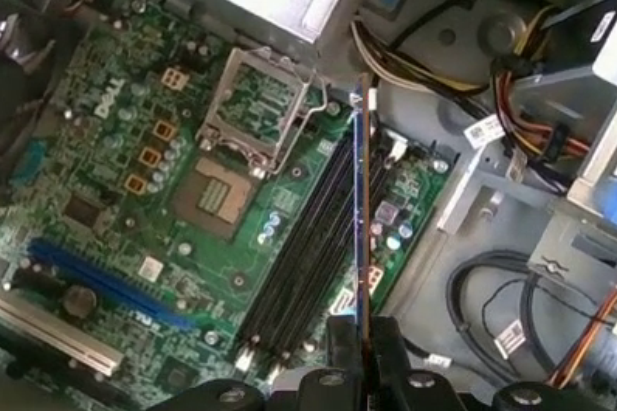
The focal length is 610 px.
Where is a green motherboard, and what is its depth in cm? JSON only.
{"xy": [169, 210], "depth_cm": 36.9}
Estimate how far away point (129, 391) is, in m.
0.374
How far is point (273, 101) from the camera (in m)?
0.363
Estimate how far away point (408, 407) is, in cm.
10.7
